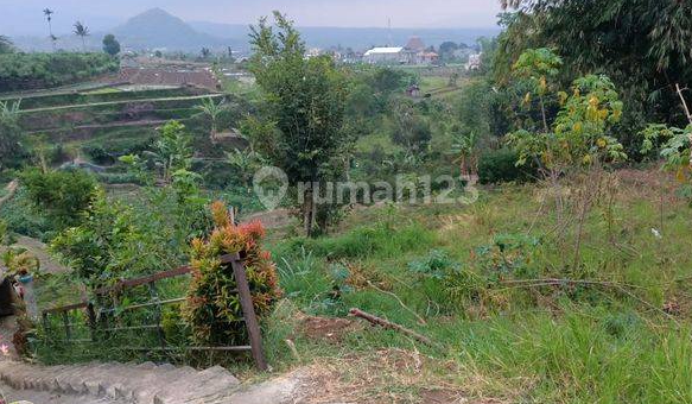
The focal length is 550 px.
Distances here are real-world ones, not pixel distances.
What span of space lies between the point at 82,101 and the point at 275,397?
5093cm

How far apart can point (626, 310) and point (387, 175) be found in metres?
15.9

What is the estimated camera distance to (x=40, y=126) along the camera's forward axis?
42285 millimetres

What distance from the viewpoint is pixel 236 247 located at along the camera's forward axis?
3136mm

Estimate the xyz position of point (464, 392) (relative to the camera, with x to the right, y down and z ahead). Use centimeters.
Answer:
(48, 77, 223)

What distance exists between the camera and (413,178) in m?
17.0

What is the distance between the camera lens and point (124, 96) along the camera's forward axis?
48484 mm

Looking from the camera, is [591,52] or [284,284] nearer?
[284,284]

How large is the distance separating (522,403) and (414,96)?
43439 mm

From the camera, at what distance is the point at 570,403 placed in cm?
204

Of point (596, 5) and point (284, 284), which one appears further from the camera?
point (596, 5)

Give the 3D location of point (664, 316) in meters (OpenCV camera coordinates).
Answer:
(2.15, 0.78, 3.69)

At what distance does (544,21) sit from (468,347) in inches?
351

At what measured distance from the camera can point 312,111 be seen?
32.7 ft

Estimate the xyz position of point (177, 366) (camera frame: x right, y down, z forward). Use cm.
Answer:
(-105, 102, 351)

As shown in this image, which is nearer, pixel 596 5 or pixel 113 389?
pixel 113 389

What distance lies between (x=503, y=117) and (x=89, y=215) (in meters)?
20.9

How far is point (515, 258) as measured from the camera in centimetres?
498

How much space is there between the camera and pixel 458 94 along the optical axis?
4447cm

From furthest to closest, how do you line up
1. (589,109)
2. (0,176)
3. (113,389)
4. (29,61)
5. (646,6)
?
1. (29,61)
2. (0,176)
3. (646,6)
4. (589,109)
5. (113,389)

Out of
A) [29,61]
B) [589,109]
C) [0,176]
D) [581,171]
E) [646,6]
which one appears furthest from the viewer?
[29,61]

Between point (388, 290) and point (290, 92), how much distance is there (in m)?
5.65

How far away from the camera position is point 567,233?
19.9ft
